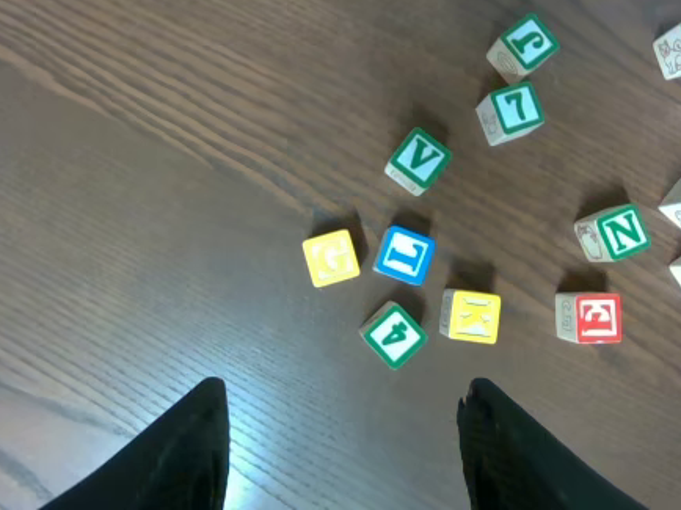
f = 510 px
<question>the yellow cube at (331, 261) less than 50cm from the end effector fingertips
[A] No
[B] Yes</question>
<answer>[B]</answer>
<question>Does the blue-faced cube at (408, 248) appear on the right-hand side relative to the gripper?
[A] Yes
[B] No</question>
<answer>[A]</answer>
<question>Along the approach vector, what's the offset from the TCP to the blue-faced cube at (408, 248)?
[A] 21.1cm
[B] 14.9cm</question>
<answer>[A]</answer>
